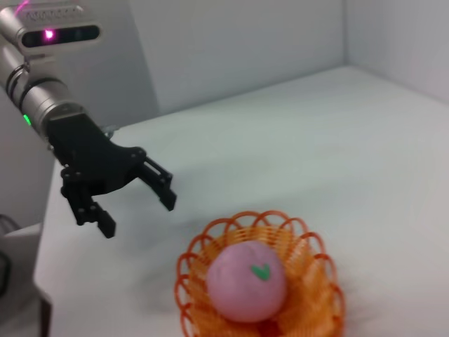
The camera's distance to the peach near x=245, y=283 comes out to twelve inches.
